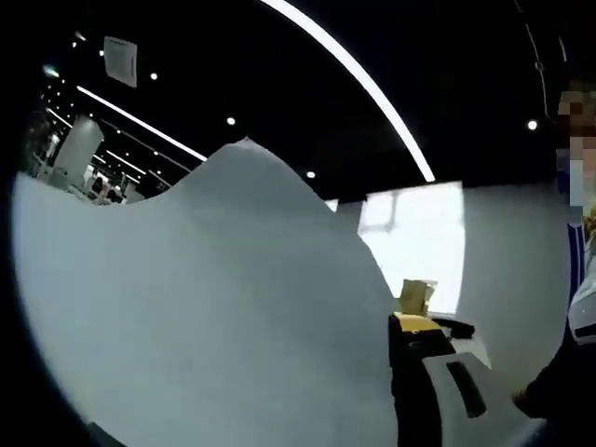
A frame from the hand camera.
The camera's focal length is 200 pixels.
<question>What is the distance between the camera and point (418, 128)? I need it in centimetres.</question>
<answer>199.3</answer>
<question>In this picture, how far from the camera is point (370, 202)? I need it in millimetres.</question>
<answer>3233</answer>
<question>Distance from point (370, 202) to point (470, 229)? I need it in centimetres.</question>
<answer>175.3</answer>
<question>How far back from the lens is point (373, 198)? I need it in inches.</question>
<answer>126.1</answer>
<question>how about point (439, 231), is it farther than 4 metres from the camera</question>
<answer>no</answer>
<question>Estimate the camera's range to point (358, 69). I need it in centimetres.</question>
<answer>119.3</answer>
